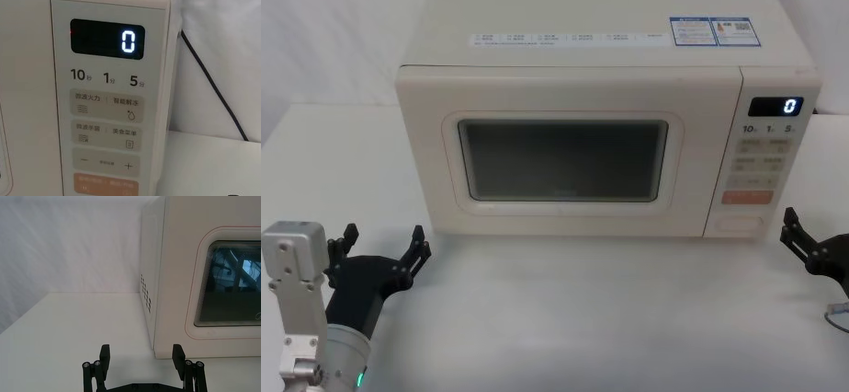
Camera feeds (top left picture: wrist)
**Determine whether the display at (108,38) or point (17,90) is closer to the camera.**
The display at (108,38), it seems.

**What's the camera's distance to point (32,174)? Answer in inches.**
That's 10.1 in.

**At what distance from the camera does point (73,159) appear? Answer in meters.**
Its depth is about 0.241 m.

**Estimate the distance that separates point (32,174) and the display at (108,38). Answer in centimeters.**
Estimated: 14.7 cm.

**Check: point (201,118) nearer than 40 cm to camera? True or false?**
False.

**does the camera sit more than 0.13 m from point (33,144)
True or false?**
True.

